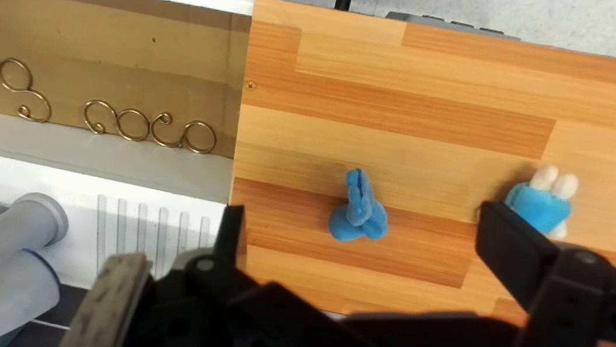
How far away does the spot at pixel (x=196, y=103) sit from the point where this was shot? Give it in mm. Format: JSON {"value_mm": 443}
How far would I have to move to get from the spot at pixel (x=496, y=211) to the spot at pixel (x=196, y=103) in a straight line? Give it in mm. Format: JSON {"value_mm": 354}
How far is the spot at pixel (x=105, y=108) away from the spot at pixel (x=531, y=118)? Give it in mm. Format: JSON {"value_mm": 401}
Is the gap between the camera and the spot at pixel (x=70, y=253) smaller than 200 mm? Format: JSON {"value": false}
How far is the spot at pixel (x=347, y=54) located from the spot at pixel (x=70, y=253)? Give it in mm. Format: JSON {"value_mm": 320}
